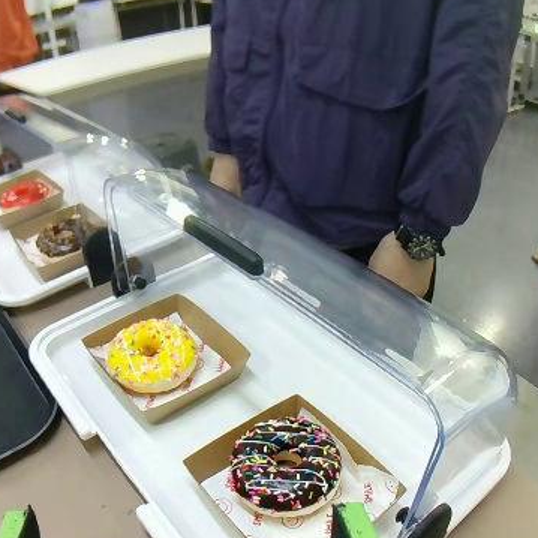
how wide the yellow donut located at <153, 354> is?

approximately 9.4 cm

